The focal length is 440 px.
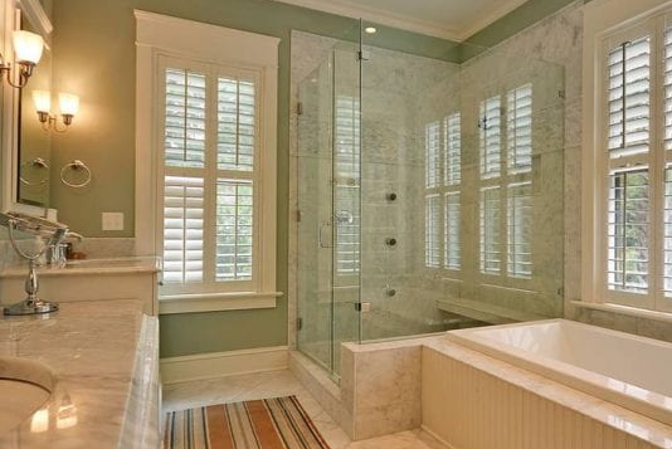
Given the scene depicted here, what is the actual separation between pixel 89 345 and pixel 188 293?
2207 mm

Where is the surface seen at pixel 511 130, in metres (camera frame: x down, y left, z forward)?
(-0.66, -1.23, 2.98)

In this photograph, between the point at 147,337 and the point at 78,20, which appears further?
the point at 78,20

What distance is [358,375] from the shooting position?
2.17 m

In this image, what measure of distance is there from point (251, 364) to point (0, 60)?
2281mm

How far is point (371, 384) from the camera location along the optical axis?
2.19 meters

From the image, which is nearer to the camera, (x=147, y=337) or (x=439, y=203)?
(x=147, y=337)

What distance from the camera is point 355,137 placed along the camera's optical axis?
2853 mm

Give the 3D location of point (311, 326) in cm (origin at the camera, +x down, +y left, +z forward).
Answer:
(74, 17, 317)

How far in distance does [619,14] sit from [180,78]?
277cm

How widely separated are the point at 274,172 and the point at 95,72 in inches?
50.7

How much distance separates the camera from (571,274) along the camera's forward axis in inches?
103

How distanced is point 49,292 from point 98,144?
1.44 meters

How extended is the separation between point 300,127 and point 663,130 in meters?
2.35

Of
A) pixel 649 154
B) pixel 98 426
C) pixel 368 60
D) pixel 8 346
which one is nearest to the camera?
pixel 98 426

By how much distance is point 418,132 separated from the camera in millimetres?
3240

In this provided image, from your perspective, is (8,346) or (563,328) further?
(563,328)

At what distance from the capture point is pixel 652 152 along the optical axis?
2184 mm

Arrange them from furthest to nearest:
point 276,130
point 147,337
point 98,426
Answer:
point 276,130
point 147,337
point 98,426

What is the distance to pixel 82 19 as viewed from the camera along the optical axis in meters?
3.00

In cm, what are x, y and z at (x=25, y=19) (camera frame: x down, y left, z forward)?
(-99, 149, 230)

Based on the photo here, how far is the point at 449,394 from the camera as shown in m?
2.03

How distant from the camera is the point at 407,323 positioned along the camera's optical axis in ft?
8.75
